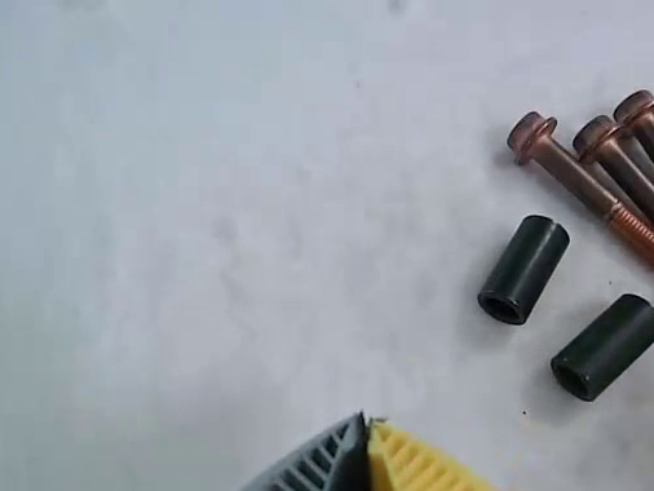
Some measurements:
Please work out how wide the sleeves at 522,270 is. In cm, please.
1.7
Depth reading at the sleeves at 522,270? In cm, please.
18.4
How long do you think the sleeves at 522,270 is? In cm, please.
3.7
